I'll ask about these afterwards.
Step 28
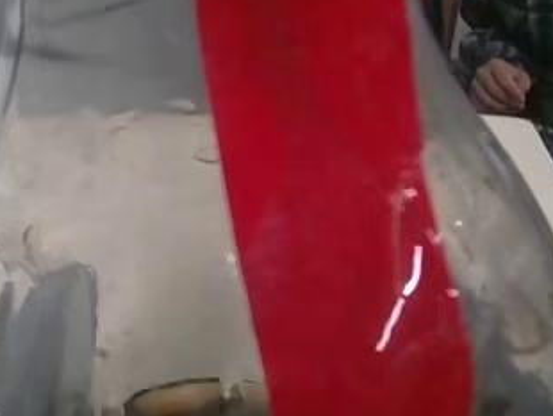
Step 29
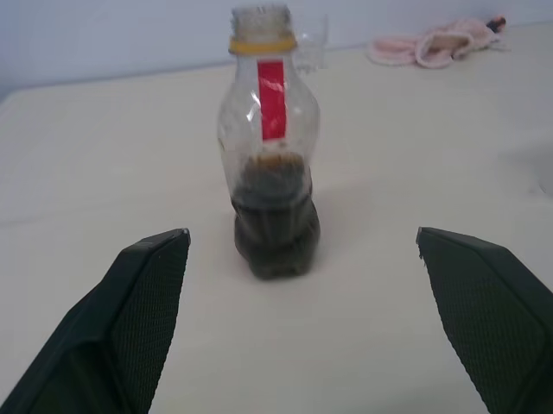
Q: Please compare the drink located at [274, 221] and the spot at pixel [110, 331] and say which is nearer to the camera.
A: the spot at pixel [110, 331]
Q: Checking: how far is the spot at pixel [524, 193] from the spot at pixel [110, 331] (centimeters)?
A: 32.8 centimetres
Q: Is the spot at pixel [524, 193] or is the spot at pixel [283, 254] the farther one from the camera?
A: the spot at pixel [524, 193]
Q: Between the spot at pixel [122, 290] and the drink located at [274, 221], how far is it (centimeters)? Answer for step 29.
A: 14.3 centimetres
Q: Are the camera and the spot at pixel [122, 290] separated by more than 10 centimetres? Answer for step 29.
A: no
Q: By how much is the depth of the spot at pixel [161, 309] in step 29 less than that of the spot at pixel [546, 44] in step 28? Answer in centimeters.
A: 100.4 centimetres
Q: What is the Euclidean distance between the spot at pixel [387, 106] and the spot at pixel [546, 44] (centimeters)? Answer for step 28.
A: 110.9 centimetres
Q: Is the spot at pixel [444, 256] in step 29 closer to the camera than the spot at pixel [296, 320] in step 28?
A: no
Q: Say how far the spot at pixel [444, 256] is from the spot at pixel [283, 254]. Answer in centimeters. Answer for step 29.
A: 13.7 centimetres
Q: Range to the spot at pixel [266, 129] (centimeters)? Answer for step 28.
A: 6.0 centimetres
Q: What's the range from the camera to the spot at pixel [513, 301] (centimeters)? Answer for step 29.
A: 6.3 centimetres
